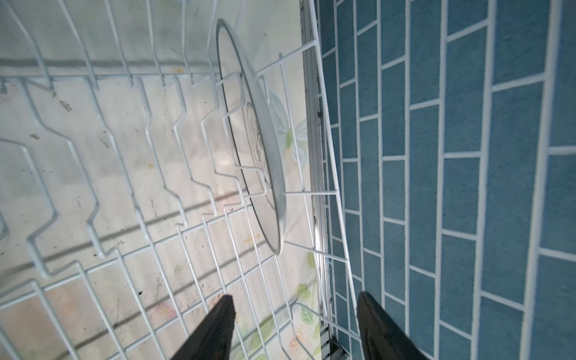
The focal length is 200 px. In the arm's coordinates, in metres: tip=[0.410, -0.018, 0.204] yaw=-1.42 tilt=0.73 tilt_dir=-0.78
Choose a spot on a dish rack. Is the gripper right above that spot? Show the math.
Dish rack: at (69, 278)
Where the gripper would land: (201, 227)
Offset right in the picture: about -0.108 m
Offset up in the picture: about -0.026 m
Picture right, in the arm's axes = (cos(yaw), sin(yaw)) = (cos(-1.42), sin(-1.42)) = (0.150, -0.989)
Picture up, in the arm's axes = (-sin(yaw), cos(yaw)) = (0.989, 0.150)
Move = offset right * picture right + offset up * picture up = -0.108 * (0.150, -0.989) + (-0.026) * (0.989, 0.150) = (-0.042, 0.103) m
Target = tip + move = (0.410, -0.018) + (-0.042, 0.103) = (0.368, 0.085) m
Length of the move = sqrt((-0.042)^2 + 0.103^2) = 0.111 m
Lined up (within 0.02 m)? 0.111 >= 0.02, so no
